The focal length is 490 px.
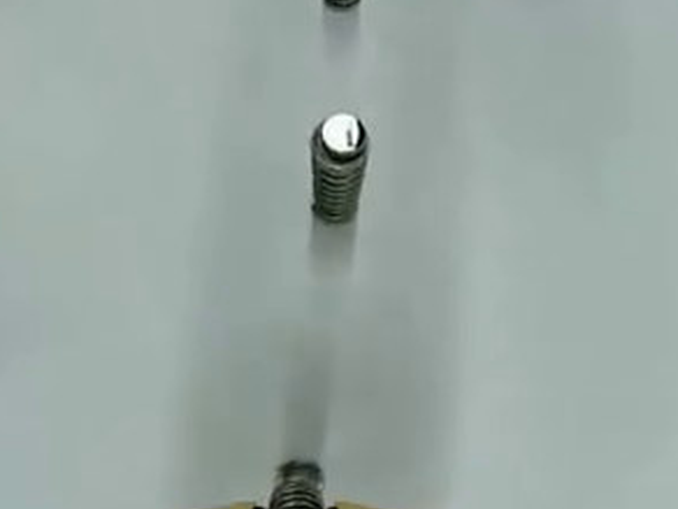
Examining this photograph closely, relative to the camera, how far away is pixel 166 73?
19.0cm

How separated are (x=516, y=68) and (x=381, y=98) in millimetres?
67

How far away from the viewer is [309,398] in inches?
6.48

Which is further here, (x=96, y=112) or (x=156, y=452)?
(x=96, y=112)

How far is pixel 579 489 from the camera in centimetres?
16.3

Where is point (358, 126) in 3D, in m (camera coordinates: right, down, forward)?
(0.005, -0.033, 0.124)

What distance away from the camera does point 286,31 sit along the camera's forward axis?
0.647 ft

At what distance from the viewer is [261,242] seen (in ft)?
0.576

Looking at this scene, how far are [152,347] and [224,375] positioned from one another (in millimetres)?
28

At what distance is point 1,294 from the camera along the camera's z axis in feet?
0.540

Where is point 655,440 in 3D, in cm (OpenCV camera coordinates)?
(13.9, 7.5, 16.8)

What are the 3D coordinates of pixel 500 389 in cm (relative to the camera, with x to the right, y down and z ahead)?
(6.0, 4.8, 16.9)

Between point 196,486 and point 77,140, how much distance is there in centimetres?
14.6

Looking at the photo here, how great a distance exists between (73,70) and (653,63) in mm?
290

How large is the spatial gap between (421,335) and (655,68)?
0.197 metres

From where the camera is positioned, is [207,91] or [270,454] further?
[207,91]

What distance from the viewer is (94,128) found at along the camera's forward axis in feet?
0.599

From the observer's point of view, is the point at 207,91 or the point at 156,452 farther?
the point at 207,91

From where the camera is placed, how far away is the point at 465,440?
165 millimetres

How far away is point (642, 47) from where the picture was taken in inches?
8.39

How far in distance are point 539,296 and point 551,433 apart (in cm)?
5.3
